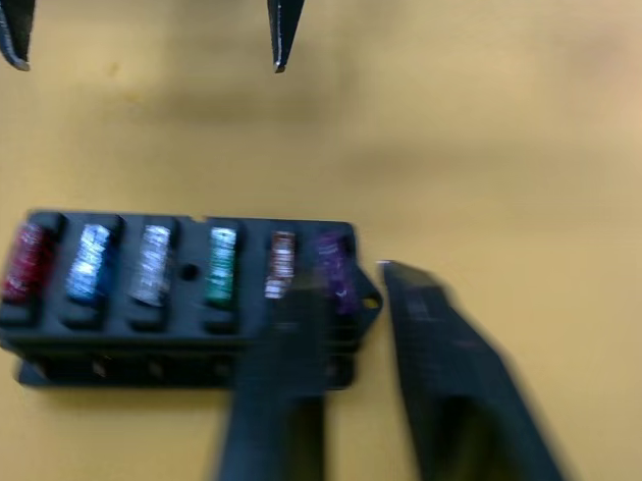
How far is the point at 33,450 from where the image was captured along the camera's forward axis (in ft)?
0.337

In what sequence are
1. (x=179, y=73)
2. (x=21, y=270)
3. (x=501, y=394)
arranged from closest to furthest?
1. (x=501, y=394)
2. (x=21, y=270)
3. (x=179, y=73)

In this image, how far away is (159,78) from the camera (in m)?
0.159

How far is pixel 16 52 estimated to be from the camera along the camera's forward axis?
0.105 metres

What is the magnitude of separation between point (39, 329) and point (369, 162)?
0.118m

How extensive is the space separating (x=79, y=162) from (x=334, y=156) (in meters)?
0.092

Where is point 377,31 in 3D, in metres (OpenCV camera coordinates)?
(0.027, -0.099, 0.186)

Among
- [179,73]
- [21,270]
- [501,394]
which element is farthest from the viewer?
[179,73]

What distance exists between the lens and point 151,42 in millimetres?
166

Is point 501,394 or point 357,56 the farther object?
point 357,56

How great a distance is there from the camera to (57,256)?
10.6cm

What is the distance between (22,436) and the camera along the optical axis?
0.104m

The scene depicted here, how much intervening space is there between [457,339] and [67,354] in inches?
3.79

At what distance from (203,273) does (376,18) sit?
152mm

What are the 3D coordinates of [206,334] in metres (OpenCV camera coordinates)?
(-0.029, 0.024, 0.102)

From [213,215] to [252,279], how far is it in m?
0.038

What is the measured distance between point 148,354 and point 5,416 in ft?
0.141

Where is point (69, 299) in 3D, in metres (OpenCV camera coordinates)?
(-0.063, 0.015, 0.098)

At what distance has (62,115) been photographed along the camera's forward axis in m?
0.147

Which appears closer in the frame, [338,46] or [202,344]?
[202,344]

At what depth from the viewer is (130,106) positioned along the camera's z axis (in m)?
0.152

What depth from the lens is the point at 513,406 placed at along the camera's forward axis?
6.1 cm

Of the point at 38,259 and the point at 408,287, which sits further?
the point at 38,259
